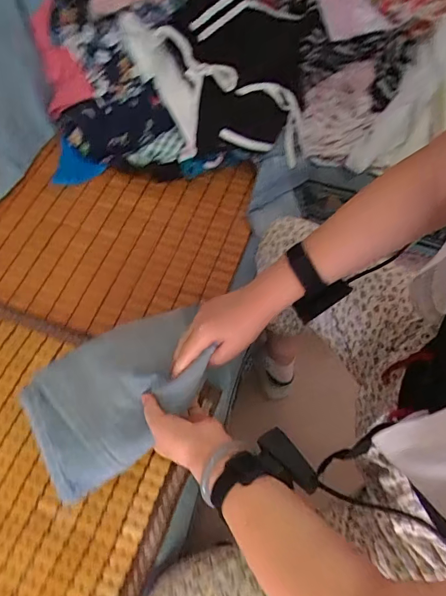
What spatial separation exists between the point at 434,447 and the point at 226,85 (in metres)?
0.742

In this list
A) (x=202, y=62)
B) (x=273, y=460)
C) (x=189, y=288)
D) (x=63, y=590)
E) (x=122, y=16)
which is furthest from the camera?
(x=122, y=16)

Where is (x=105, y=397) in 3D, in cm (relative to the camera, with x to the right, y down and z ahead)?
(-15.3, 12.9, 52.1)

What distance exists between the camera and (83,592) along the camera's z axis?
474 millimetres

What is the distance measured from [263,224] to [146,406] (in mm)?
456

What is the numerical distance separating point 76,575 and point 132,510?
9.7cm

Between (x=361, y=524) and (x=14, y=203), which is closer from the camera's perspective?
(x=361, y=524)

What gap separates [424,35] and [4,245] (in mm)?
882

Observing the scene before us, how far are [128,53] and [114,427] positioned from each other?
751 mm

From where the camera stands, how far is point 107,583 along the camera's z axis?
0.485 meters

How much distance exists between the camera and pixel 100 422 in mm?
507

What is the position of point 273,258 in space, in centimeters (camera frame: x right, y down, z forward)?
(8.0, -6.2, 68.1)

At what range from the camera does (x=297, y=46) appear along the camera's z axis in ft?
3.081

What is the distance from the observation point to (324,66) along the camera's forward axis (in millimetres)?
941

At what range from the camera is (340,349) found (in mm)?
632

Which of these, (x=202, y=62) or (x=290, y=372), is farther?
(x=290, y=372)

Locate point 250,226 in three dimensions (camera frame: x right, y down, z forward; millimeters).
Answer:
(51, -136, 810)

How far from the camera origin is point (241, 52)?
872 millimetres

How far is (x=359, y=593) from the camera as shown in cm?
28.1

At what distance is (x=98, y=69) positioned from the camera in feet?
2.869

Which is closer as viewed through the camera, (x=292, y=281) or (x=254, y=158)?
(x=292, y=281)

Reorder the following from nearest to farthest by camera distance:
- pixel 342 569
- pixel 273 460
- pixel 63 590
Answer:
pixel 342 569
pixel 273 460
pixel 63 590

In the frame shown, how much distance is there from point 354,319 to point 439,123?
1.711 feet
